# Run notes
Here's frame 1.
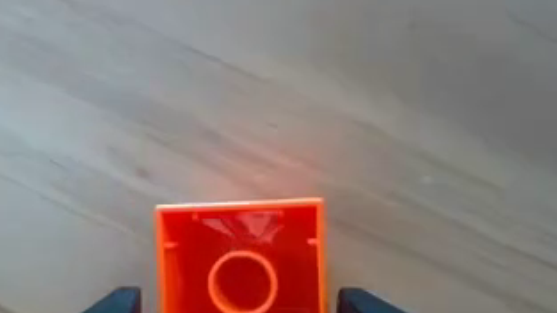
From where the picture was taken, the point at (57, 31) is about 14 cm away.
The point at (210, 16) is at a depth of 14 cm.
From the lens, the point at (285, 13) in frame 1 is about 14 cm away.
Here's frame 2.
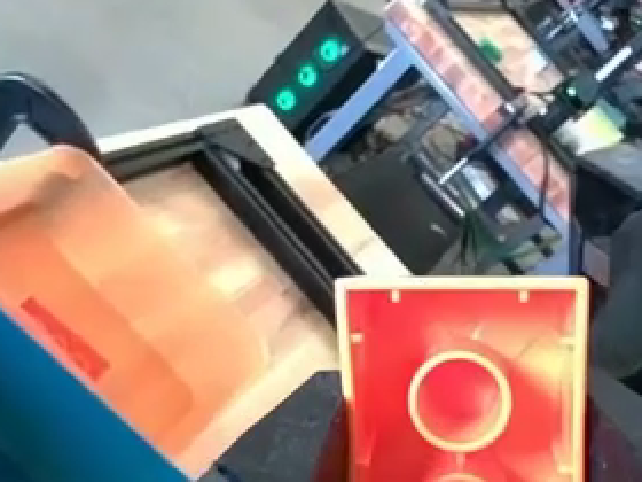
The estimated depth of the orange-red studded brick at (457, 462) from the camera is 10 cm.
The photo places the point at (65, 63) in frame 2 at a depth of 235 cm.
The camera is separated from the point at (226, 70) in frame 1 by 14 cm.
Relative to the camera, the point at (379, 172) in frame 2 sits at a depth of 257 cm.
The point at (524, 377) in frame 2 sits 10 cm from the camera.
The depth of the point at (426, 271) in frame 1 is 13 cm.
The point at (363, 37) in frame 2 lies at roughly 261 cm from the camera.
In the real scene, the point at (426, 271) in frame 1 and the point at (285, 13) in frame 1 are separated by 7 cm, point to point.
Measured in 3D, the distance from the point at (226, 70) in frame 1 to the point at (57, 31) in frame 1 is 4 cm.
